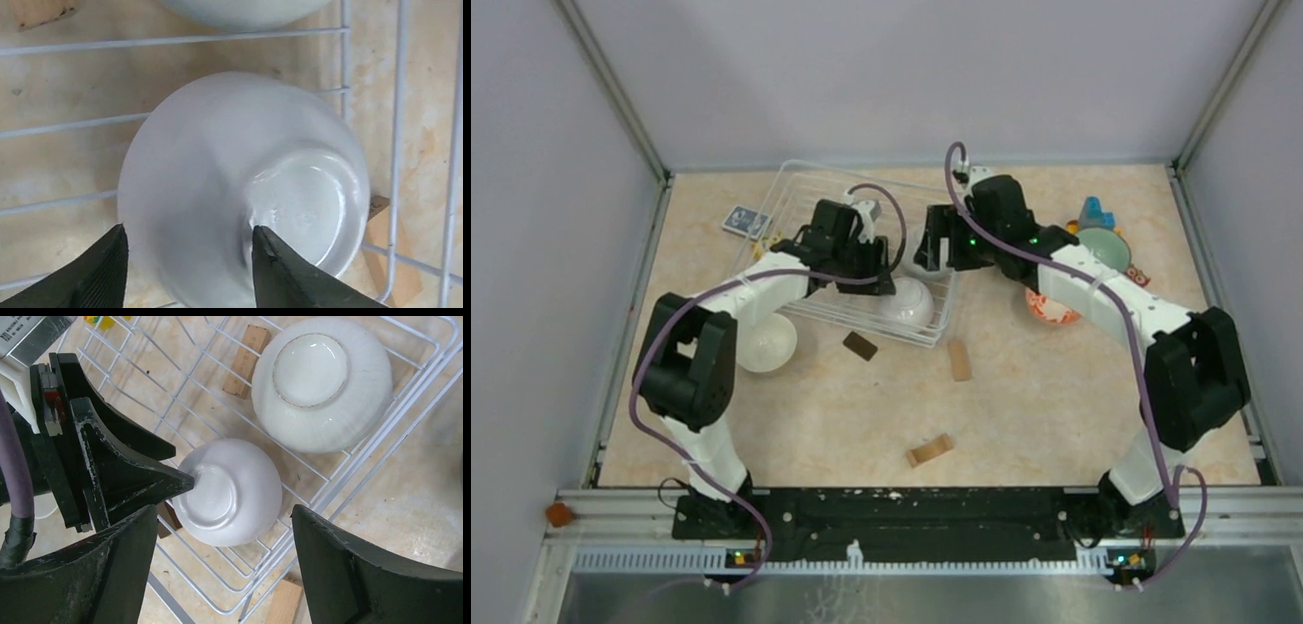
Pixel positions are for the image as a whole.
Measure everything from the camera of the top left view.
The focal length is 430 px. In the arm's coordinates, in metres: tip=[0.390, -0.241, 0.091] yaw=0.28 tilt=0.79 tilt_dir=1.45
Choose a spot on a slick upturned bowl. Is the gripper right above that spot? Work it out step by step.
Slick upturned bowl: pixel (199, 161)
Spot straight below the gripper: (190, 237)
Offset right in the image ≈ 0.003 m
Offset up in the image ≈ 0.026 m
Image right, in the arm's axes = (cos(yaw), sin(yaw)) = (cos(0.28), sin(0.28)) = (0.961, 0.276)
Image up, in the arm's axes = (-sin(yaw), cos(yaw)) = (-0.276, 0.961)
Move = offset right · image right + offset up · image up = 0.003 · (0.961, 0.276) + 0.026 · (-0.276, 0.961) = (-0.004, 0.026) m
New position = tip + move = (0.390, -0.241) + (-0.004, 0.026) = (0.386, -0.215) m
Distance to move = √((-0.004)² + 0.026²) = 0.026 m
Lined up (within 0.02 m)? 0.026 ≥ 0.02, so no
